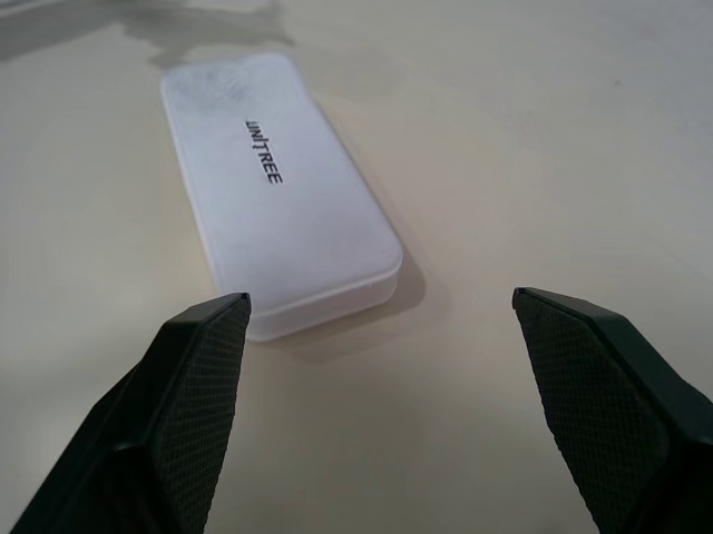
Relative to the spot at 588,458, how far back does the spot at 227,116 sit?
=> 132 mm
At what distance from the camera does the spot at 220,104 appear?
=> 209 mm
How distant is the spot at 686,387 from the spot at 227,116?
=> 198 mm
Tell me which of the spot at 312,292 and the spot at 686,387 is more distant from the lens.
=> the spot at 312,292
